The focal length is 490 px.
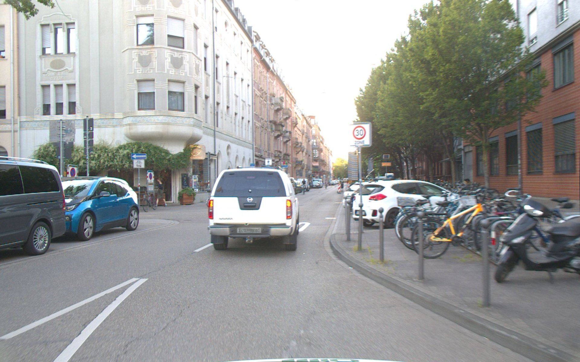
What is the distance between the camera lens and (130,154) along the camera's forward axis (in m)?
28.3

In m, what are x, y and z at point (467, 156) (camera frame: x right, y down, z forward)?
(14.57, -1.76, 41.10)

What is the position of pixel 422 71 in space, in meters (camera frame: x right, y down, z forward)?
(6.34, -5.06, 24.26)

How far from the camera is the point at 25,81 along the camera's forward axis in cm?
3059

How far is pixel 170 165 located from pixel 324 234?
17.3 m

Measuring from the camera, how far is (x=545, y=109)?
2424cm

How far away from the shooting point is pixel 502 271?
6496 mm

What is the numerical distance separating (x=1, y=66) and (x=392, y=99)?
80.6ft

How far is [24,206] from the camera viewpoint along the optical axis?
944cm

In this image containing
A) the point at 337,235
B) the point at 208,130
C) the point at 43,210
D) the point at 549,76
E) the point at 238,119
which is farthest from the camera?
the point at 238,119

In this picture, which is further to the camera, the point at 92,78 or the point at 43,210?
the point at 92,78

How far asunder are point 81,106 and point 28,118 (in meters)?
3.61

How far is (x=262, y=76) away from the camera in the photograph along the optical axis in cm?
5956

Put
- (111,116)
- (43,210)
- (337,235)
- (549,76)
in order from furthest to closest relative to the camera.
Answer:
(111,116) > (549,76) > (337,235) > (43,210)

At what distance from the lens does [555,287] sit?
20.1ft

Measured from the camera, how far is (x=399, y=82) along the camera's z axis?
97.3 ft

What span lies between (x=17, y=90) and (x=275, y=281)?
2955cm

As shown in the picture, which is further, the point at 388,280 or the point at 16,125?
the point at 16,125

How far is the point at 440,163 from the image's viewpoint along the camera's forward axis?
51665mm

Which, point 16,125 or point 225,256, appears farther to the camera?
point 16,125

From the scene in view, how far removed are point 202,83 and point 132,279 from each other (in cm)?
2858

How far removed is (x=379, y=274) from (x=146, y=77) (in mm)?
24586

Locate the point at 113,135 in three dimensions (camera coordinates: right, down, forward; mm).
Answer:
(-11112, -2495, 29877)
